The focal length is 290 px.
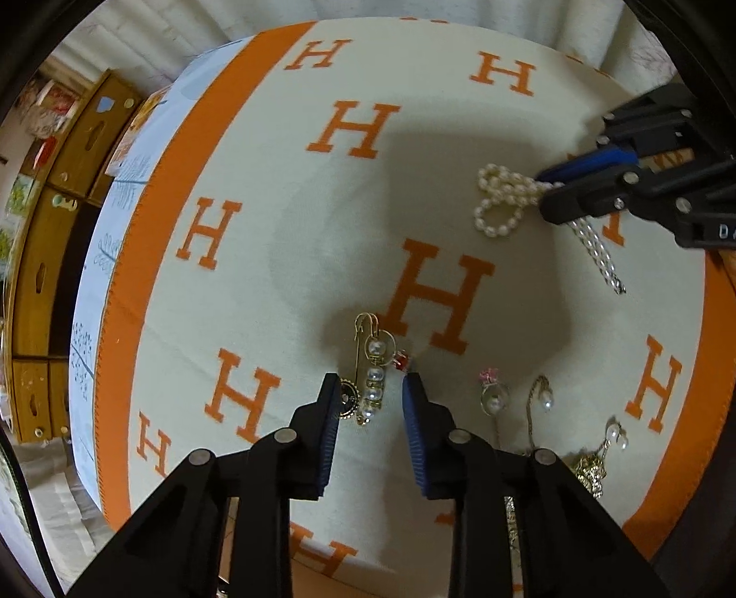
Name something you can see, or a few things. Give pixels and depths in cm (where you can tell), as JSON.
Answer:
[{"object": "cream blanket", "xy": [285, 238], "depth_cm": 15.0}, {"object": "twisted silver chain", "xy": [596, 256]}, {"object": "small red stone", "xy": [402, 359], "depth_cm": 12.9}, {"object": "dark round brooch", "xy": [348, 394], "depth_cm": 12.9}]

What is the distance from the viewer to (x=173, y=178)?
18.4 cm

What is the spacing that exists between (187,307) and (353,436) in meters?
0.130

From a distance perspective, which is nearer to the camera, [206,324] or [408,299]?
[408,299]

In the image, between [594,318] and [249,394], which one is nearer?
[594,318]

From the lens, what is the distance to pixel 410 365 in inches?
5.02

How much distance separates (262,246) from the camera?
0.500ft

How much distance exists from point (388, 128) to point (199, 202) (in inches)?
5.39

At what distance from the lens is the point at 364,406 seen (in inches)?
5.05

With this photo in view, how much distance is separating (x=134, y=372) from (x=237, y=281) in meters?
0.133

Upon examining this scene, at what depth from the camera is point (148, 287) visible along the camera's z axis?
172 millimetres

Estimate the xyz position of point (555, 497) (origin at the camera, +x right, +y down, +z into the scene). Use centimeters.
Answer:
(4.8, 4.9, 4.7)

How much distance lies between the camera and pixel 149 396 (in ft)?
0.526

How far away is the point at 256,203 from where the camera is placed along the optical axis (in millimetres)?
158

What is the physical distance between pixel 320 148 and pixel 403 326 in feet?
0.377

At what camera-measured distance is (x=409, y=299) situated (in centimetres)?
13.2

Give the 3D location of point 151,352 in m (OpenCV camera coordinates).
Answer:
(-0.160, 0.038, 0.164)

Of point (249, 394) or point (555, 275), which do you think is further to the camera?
point (249, 394)
